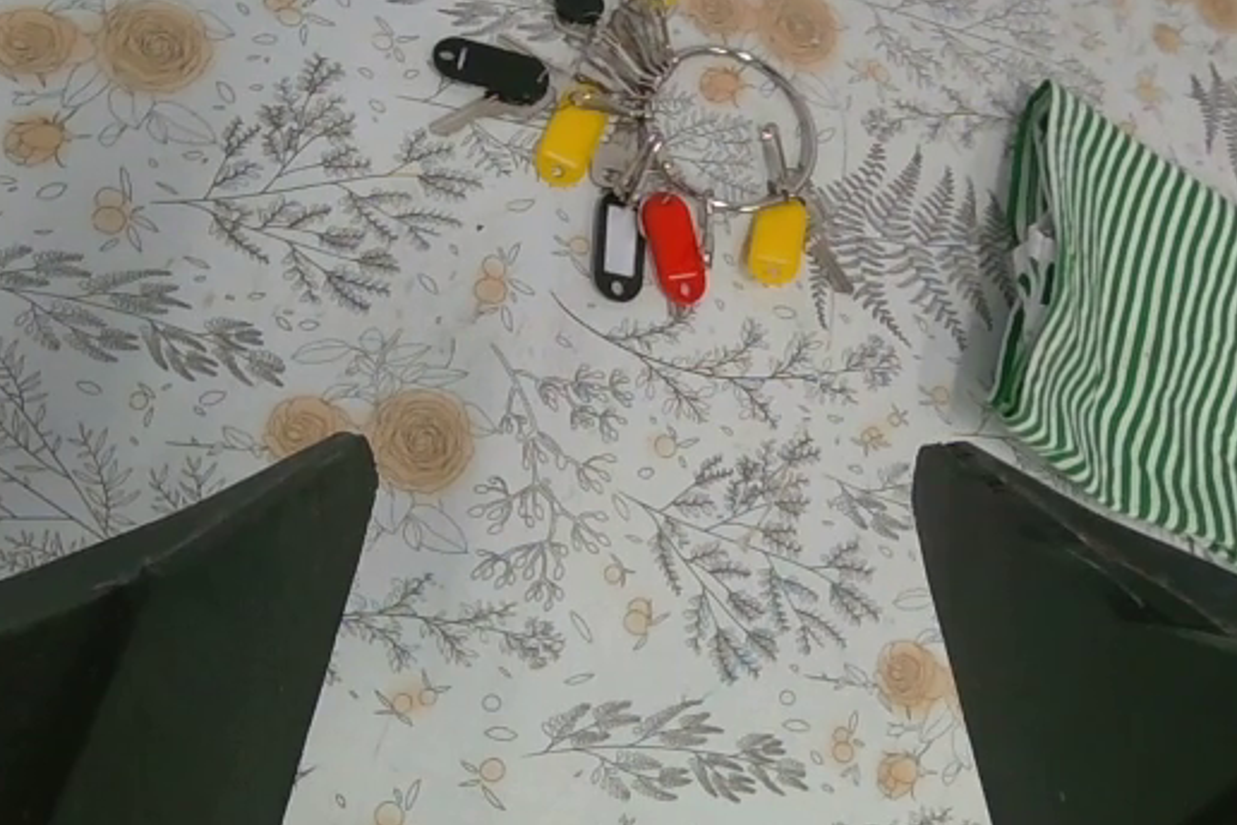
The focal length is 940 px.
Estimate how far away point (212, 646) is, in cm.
9.6
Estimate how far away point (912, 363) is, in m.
0.424
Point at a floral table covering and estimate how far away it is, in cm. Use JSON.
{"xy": [643, 672], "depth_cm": 35.4}
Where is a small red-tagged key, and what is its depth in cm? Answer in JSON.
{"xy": [665, 212], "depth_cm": 39.4}
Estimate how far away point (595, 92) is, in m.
0.401
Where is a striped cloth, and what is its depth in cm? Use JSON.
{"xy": [1223, 389], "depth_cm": 46.7}
